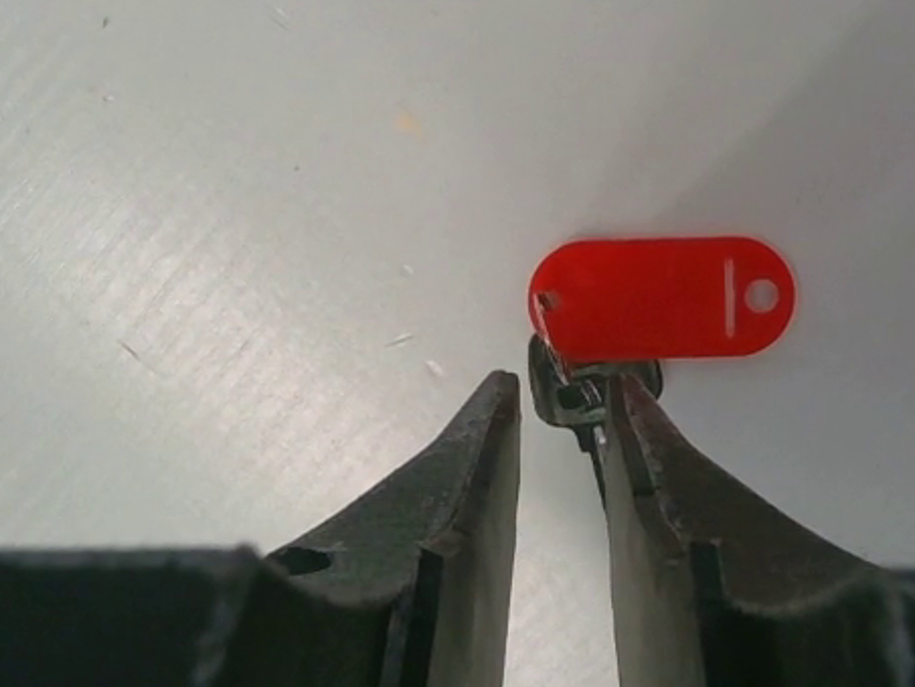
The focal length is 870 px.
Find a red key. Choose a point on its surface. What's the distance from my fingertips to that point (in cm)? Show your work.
Where the fingertips would meet: pixel (559, 391), depth ≈ 14.9 cm
Red key: pixel (630, 298), depth ≈ 15.9 cm
Forward = object depth − fingertip depth = 15.9 − 14.9 = 1.0 cm
Right of the fingertips ≈ 1.3 cm
Down from the fingertips ≈ -1.6 cm
Total distance = √(forward² + right² + down²) = √(1.0² + 1.3² + (-1.6)²) = 2.3 cm
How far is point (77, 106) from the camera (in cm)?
16.8
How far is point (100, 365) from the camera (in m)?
0.172
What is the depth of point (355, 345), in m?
0.168
